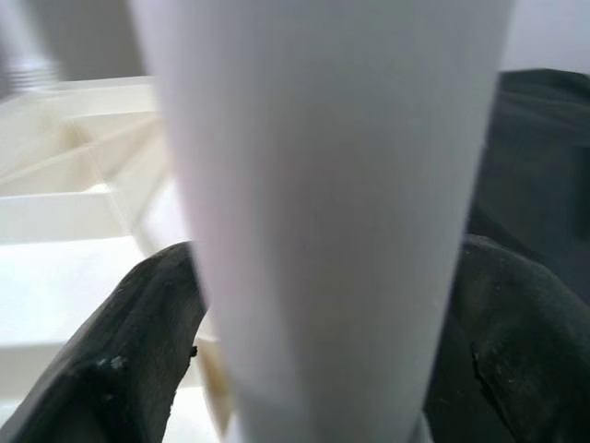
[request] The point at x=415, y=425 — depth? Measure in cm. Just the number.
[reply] 7.6
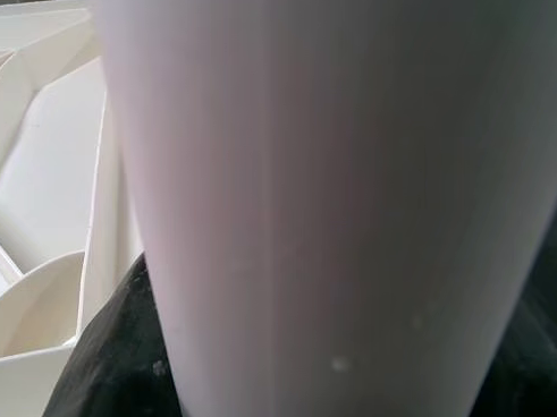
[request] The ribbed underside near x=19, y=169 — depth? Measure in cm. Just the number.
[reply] 23.0
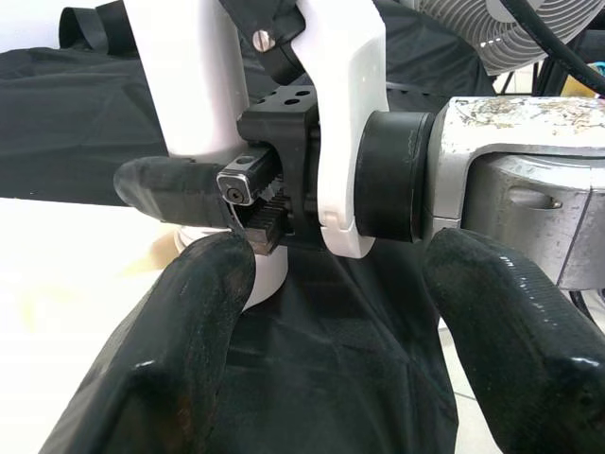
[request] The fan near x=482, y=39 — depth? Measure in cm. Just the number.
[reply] 48.1
